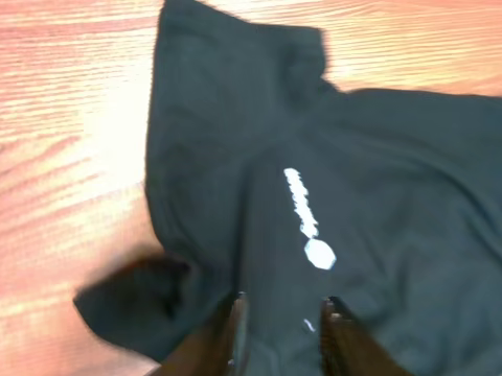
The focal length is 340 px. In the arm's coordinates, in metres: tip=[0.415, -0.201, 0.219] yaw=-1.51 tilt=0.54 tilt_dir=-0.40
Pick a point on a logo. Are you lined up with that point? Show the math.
Logo: at (311, 235)
Going straight down, the gripper lands at: (220, 231)
Gap right in the image: about 0.086 m
Gap up in the image: about -0.005 m
Image right, in the arm's axes = (cos(yaw), sin(yaw)) = (cos(-1.51), sin(-1.51)) = (0.061, -0.998)
Image up, in the arm's axes = (-sin(yaw), cos(yaw)) = (0.998, 0.061)
Move = gap right * image right + gap up * image up = 0.086 * (0.061, -0.998) + (-0.005) * (0.998, 0.061) = (0.000, -0.086) m
Goal = tip + move = (0.415, -0.201) + (0.000, -0.086) = (0.415, -0.287) m
Length of the move = sqrt(0.000^2 + (-0.086)^2) = 0.086 m
Lined up (within 0.02 m)? 0.086 >= 0.02, so no
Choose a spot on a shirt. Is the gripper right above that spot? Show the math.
Shirt: at (421, 179)
Going straight down, the gripper lands at: (220, 231)
Gap right in the image: about 0.209 m
Gap up in the image: about 0.051 m
Image right, in the arm's axes = (cos(yaw), sin(yaw)) = (cos(-1.51), sin(-1.51)) = (0.061, -0.998)
Image up, in the arm's axes = (-sin(yaw), cos(yaw)) = (0.998, 0.061)
Move = gap right * image right + gap up * image up = 0.209 * (0.061, -0.998) + 0.051 * (0.998, 0.061) = (0.064, -0.205) m
Goal = tip + move = (0.415, -0.201) + (0.064, -0.205) = (0.479, -0.406) m
Length of the move = sqrt(0.064^2 + (-0.205)^2) = 0.215 m
Lined up (within 0.02 m)? 0.215 >= 0.02, so no
